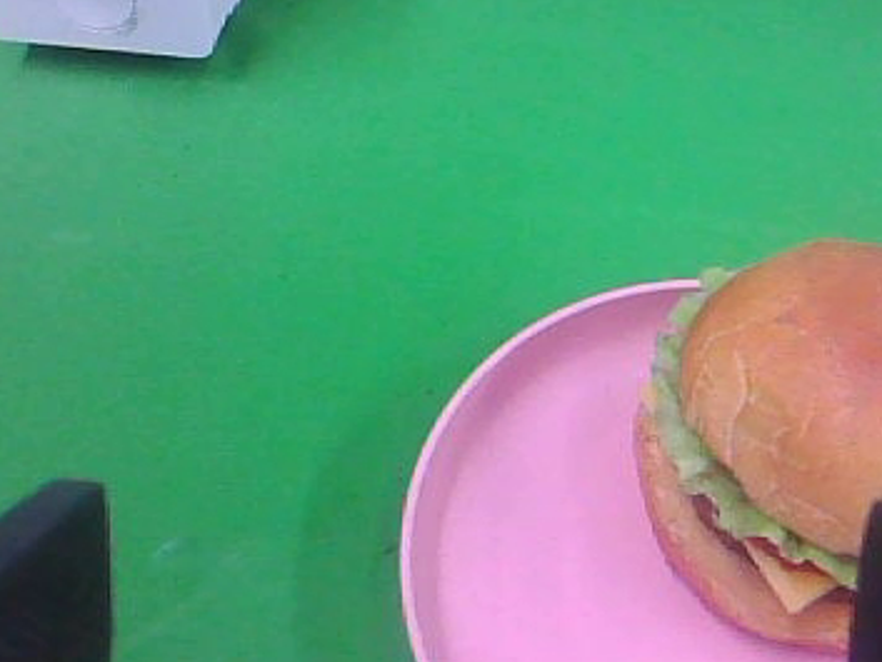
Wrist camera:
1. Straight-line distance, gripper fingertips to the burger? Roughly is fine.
21 cm in a straight line.
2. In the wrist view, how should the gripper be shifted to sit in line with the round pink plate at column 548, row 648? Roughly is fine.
Move 2 cm right and 17 cm down to align with the round pink plate.
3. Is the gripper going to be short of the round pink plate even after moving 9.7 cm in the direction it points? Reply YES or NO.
YES.
